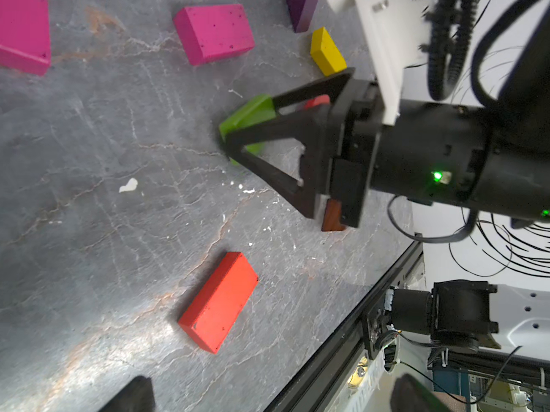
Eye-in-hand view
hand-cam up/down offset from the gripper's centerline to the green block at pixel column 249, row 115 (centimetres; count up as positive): +6.1
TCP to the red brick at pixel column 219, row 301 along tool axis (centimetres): 8.6
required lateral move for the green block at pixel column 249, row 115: left
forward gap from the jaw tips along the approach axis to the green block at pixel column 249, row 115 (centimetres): 16.5
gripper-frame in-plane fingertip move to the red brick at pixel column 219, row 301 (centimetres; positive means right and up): (-3.4, -3.9)
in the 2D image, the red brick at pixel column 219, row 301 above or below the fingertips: above
